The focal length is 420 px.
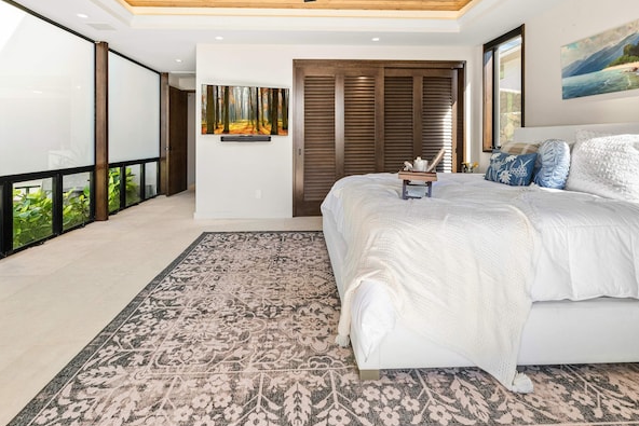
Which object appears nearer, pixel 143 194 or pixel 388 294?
pixel 388 294

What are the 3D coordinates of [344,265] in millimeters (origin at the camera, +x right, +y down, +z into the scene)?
(137, 287, 2266)

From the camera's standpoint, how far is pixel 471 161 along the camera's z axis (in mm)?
6002

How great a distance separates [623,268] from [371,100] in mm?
4517

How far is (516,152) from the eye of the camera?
11.9 ft

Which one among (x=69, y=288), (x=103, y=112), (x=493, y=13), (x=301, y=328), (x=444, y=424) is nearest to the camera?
(x=444, y=424)

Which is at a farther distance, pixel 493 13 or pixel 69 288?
pixel 493 13

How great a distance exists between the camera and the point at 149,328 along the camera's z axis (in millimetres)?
2331

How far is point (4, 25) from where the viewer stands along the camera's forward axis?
12.0 feet

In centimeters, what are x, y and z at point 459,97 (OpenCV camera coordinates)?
(200, -166, 603)

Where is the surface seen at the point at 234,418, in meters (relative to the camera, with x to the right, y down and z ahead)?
(-0.32, 0.77, 1.55)

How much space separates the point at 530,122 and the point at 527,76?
0.53 metres

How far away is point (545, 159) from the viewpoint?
3.07 m

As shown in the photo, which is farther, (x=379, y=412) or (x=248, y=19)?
(x=248, y=19)

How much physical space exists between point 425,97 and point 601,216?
4.44m

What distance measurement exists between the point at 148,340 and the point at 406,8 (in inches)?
181

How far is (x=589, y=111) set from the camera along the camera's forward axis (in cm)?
372

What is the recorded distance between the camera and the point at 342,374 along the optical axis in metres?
1.86

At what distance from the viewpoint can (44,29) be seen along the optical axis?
4.26m

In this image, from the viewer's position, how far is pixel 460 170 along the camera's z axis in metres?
6.09

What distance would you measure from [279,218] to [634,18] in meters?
4.31

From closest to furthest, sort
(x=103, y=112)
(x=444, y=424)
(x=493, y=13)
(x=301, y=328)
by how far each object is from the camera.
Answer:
(x=444, y=424) < (x=301, y=328) < (x=493, y=13) < (x=103, y=112)

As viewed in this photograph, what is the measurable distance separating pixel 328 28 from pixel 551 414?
4.63 m
